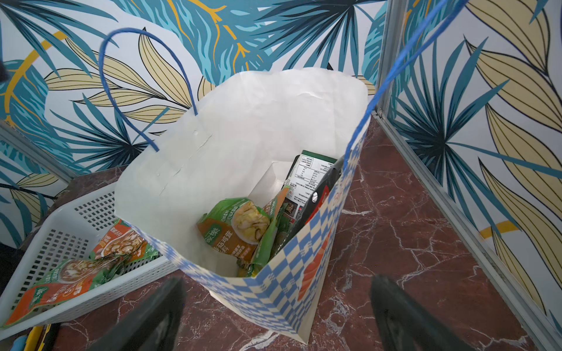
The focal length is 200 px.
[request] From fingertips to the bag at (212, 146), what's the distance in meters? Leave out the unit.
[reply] 0.265
